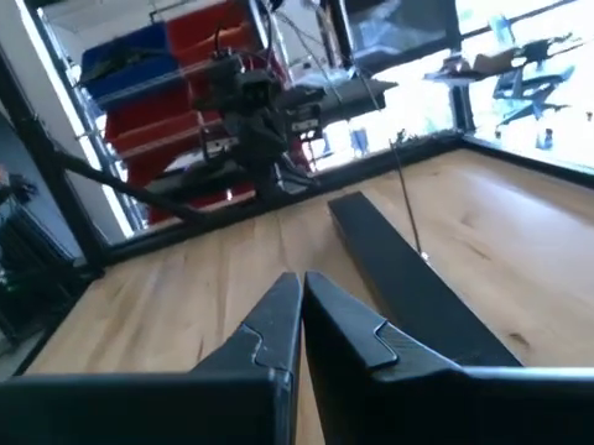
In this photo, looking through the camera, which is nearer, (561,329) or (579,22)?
(561,329)

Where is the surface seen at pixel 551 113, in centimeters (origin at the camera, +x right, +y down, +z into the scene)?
(182.3, -78.8, 301.6)

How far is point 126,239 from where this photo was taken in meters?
0.811

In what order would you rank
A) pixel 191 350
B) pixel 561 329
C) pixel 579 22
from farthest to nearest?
pixel 579 22
pixel 191 350
pixel 561 329

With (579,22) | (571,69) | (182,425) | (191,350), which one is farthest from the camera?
(571,69)

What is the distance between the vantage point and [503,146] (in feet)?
2.163

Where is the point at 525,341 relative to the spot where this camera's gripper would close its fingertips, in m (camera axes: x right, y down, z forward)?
(0.166, 0.070, 0.200)

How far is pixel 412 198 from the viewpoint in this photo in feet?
2.023

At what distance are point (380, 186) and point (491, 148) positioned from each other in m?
0.184

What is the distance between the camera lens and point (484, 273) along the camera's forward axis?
398 millimetres

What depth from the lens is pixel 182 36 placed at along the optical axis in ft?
7.140

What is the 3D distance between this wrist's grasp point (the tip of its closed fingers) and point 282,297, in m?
0.024

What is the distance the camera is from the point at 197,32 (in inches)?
85.52

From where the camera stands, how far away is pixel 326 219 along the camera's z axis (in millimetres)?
642

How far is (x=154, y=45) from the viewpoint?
2.230 metres

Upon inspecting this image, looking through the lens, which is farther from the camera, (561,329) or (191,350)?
(191,350)

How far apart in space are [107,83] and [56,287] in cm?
187.3

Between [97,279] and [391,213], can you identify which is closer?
[391,213]

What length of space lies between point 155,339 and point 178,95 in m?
2.133

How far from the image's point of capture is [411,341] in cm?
6.9

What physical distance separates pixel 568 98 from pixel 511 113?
0.392 m

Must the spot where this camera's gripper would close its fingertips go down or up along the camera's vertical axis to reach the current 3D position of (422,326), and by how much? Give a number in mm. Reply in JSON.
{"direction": "down", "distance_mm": 59}

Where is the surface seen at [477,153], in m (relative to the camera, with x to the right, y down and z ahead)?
(0.306, -0.117, 0.709)

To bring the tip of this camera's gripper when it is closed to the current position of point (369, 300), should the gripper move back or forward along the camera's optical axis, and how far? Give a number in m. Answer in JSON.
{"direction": "forward", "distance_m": 0.299}

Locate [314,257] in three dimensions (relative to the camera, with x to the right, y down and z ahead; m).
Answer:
(0.022, 0.046, 0.532)

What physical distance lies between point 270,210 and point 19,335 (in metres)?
2.607

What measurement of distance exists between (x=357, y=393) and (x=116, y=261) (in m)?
0.802
